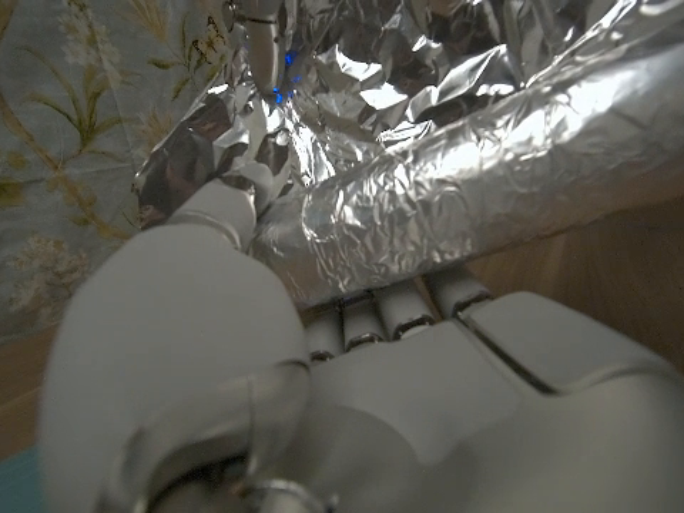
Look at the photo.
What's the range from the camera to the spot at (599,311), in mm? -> Approx. 266 mm
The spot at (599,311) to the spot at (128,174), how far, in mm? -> Approx. 577 mm
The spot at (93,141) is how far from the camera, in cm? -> Approx. 41 cm
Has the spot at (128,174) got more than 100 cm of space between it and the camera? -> No
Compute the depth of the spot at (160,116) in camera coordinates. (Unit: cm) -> Approx. 50 cm
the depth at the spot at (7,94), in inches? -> Approx. 13 in
